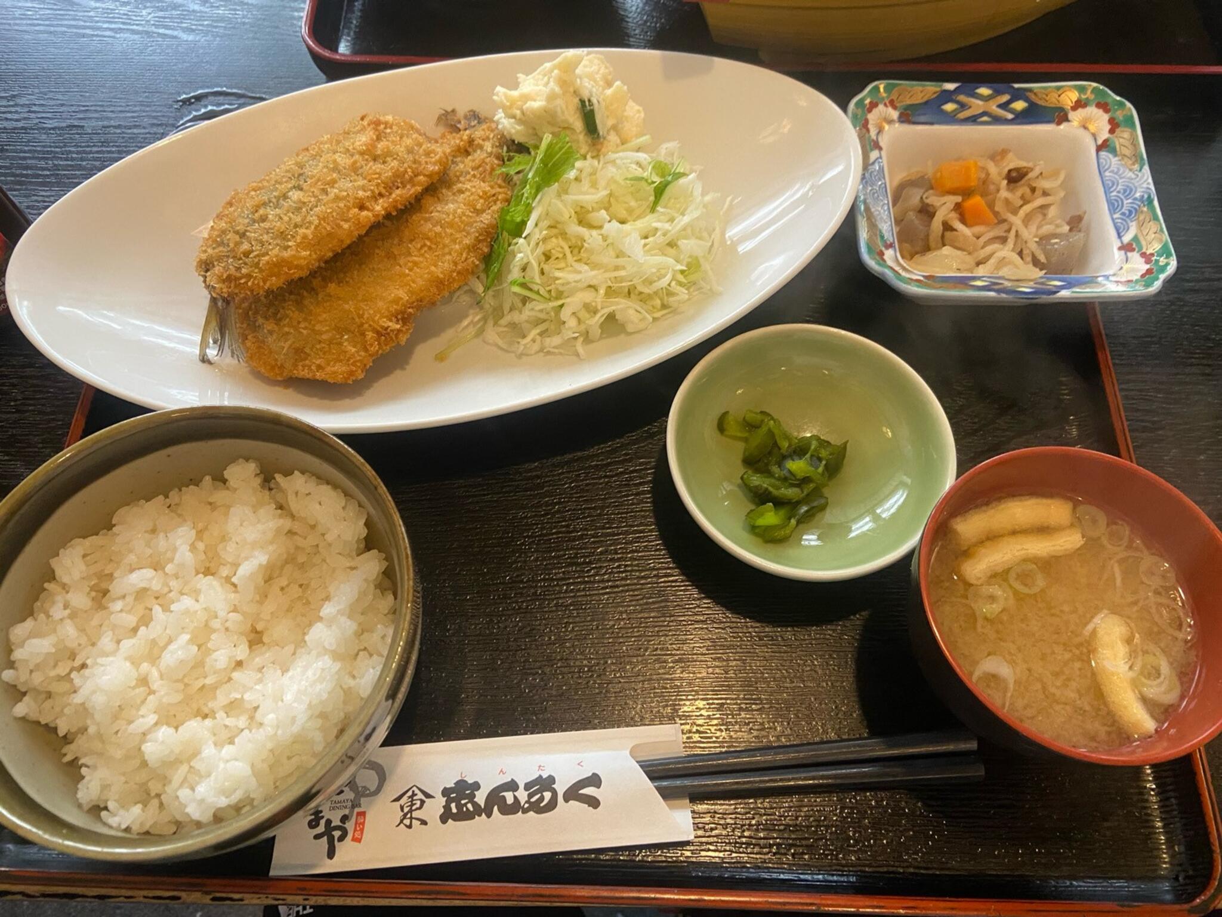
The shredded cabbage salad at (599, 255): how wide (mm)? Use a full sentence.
To grasp the shredded cabbage salad at (599, 255), the gripper must open about 82 millimeters.
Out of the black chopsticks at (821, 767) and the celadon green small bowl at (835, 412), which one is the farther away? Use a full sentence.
In this photo, of the black chopsticks at (821, 767) and the celadon green small bowl at (835, 412), the more distant one is the celadon green small bowl.
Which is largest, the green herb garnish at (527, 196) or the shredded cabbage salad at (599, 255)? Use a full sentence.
Comparing the green herb garnish at (527, 196) with the shredded cabbage salad at (599, 255) by longest dimension, the larger is the shredded cabbage salad.
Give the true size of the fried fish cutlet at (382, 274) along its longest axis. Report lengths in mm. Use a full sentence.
The physical length of the fried fish cutlet at (382, 274) comes to roughly 120 millimeters.
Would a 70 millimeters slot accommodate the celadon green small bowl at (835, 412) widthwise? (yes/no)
no
